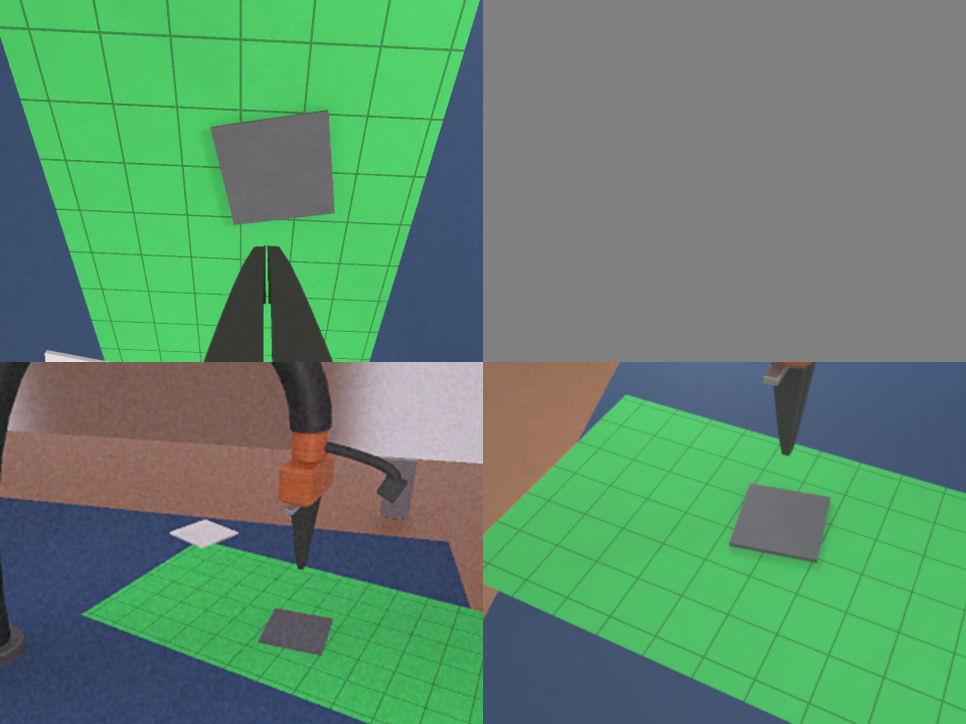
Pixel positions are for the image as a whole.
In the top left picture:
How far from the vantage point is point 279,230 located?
0.941ft

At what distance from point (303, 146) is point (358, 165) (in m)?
0.053

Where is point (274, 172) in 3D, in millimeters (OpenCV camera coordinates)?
(30, -7, 254)

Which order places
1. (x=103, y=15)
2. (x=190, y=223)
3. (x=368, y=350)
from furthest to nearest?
1. (x=368, y=350)
2. (x=190, y=223)
3. (x=103, y=15)

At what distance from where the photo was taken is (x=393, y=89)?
0.218 meters

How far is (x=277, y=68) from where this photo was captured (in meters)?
0.222

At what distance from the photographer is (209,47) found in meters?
0.222

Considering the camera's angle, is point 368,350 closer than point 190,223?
No

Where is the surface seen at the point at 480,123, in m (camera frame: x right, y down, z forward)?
(0.197, -0.048, 0.221)

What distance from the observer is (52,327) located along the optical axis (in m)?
0.383

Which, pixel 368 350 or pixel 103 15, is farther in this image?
pixel 368 350

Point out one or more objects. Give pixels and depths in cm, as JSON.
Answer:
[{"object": "tile", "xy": [277, 167], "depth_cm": 25.2}]

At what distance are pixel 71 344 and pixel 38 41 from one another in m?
0.356

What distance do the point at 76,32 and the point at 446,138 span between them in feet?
0.989

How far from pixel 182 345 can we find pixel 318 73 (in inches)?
14.00

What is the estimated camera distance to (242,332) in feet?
0.360

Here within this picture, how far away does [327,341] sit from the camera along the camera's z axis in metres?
0.351

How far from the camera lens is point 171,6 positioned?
21.3cm
